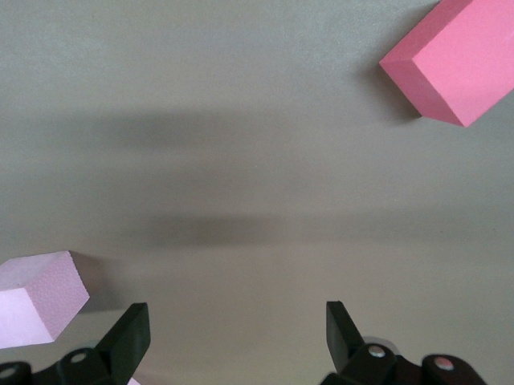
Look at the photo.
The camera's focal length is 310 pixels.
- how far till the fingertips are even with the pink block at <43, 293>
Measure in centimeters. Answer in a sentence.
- Moving straight along its axis, the tool tip reaches the level of the pink block at <43, 293> after 10.1 centimeters.
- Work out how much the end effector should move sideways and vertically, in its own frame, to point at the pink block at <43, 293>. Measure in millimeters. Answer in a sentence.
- The sideways and vertical offset from the gripper's axis to the pink block at <43, 293> is 175 millimeters to the left and 39 millimeters down.
